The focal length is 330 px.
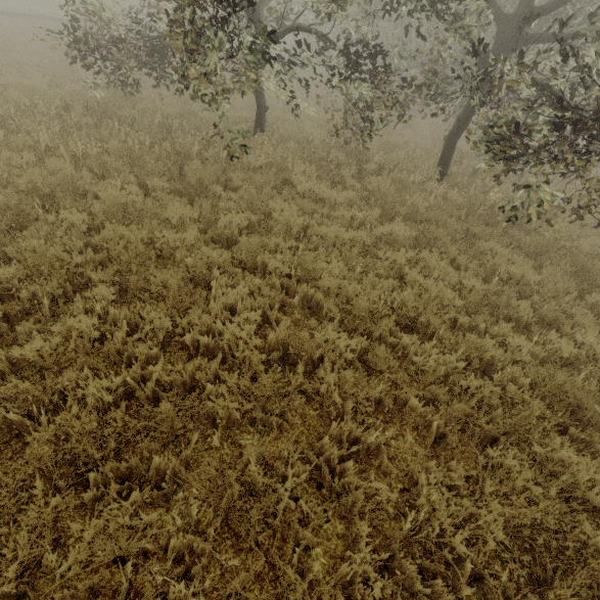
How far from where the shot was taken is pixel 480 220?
8278 mm

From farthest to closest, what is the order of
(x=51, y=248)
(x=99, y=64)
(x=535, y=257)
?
(x=99, y=64) → (x=535, y=257) → (x=51, y=248)

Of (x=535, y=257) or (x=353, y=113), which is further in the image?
(x=353, y=113)

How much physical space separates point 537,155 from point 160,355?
756 centimetres

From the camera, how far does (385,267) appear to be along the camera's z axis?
5785 millimetres

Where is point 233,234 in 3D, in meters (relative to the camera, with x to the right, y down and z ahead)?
(-1.25, -1.22, 6.11)

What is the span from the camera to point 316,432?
3.60 metres

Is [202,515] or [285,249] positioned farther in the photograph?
[285,249]

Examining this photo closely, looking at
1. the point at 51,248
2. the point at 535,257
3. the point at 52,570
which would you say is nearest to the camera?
the point at 52,570

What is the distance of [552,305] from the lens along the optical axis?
5653 mm

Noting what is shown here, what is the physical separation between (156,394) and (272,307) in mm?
1990

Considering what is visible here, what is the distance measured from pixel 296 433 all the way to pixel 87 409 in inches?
80.3

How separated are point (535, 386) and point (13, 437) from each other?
596 centimetres

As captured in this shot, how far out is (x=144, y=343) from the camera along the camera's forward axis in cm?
382

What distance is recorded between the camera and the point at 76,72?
1367 centimetres

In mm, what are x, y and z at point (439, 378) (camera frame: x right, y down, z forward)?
(1901, 1079, 4508)

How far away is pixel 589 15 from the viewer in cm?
623

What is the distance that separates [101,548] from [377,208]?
7.32 metres

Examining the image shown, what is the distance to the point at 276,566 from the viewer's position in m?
2.64

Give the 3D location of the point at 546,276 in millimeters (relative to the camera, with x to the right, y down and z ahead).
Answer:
(4679, -447, 6314)

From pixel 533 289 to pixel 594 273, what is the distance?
1106mm

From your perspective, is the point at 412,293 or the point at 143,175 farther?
the point at 143,175

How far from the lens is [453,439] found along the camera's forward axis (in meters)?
3.49
